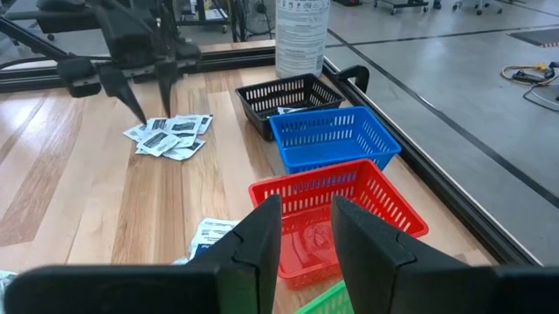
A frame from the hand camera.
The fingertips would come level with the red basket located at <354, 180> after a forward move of 22.2 centimetres.
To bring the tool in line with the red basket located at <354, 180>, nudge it right.
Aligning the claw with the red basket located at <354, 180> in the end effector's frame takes 8.1 centimetres to the right and 9.4 centimetres down.
